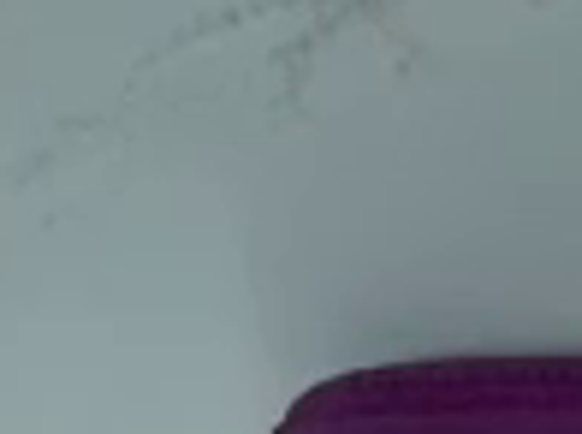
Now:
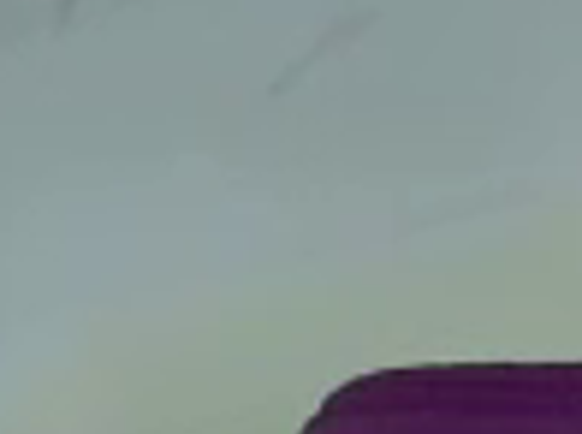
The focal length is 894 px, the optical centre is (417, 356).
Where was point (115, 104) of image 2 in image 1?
[401, 268]
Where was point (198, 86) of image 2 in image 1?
out of view
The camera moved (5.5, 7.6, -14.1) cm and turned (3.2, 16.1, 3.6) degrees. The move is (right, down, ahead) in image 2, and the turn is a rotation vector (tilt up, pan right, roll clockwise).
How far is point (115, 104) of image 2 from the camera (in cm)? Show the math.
In image 1: (401, 268)
Lens distortion: too large to triangulate
Depth by eye ~ 27.3 cm
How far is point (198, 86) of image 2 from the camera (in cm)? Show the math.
In image 1: out of view, so can't triangulate
Depth by eye ~ 26.5 cm
